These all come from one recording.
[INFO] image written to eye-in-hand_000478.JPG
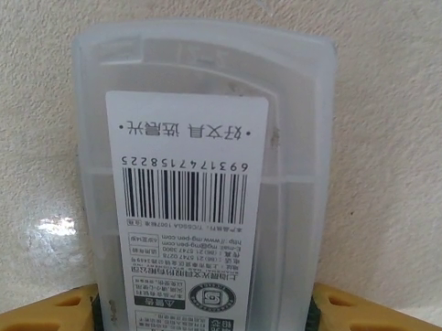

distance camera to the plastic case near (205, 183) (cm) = 6.6
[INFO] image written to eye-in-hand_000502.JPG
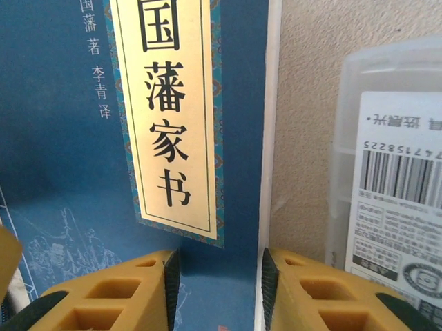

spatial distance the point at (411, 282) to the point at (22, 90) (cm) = 13.7
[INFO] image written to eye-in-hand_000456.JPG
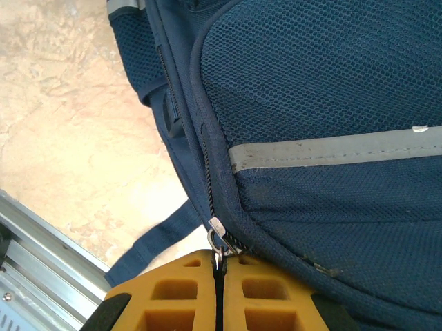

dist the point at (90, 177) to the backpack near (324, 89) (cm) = 23.7
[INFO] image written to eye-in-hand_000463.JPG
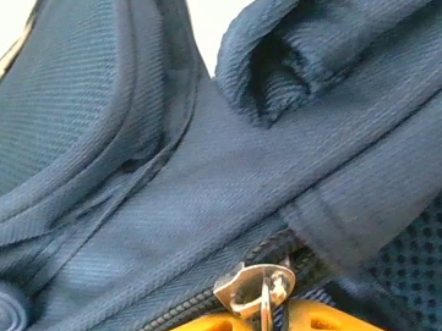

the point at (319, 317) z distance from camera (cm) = 8.2
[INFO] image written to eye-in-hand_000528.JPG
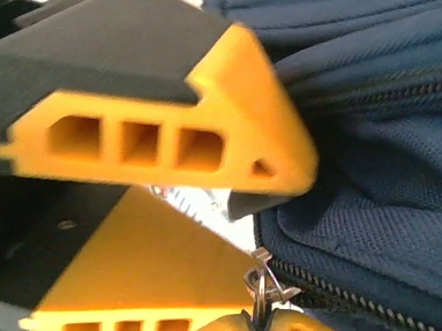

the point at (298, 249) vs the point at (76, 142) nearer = point at (76, 142)
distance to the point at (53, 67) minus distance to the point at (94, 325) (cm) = -4.3
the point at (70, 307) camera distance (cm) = 12.3
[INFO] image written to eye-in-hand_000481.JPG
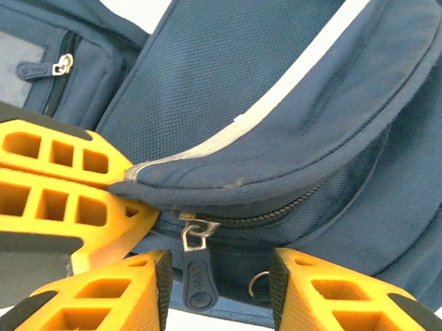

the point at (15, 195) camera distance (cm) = 7.4
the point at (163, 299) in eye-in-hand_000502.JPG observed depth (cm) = 7.1
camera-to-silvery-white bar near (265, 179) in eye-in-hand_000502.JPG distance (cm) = 7.5
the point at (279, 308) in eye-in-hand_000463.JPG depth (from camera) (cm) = 8.4
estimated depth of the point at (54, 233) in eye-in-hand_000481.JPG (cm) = 7.3
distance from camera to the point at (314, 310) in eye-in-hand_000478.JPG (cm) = 7.7
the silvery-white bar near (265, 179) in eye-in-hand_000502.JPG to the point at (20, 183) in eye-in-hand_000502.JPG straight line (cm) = 10.4
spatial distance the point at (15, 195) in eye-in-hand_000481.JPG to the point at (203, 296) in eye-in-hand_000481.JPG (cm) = 6.6
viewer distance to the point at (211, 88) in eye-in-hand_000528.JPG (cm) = 8.4
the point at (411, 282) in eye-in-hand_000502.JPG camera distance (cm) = 7.0
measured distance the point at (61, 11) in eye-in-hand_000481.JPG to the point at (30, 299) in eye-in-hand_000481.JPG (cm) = 18.1
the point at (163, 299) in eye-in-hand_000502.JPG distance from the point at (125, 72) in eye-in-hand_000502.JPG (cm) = 6.4
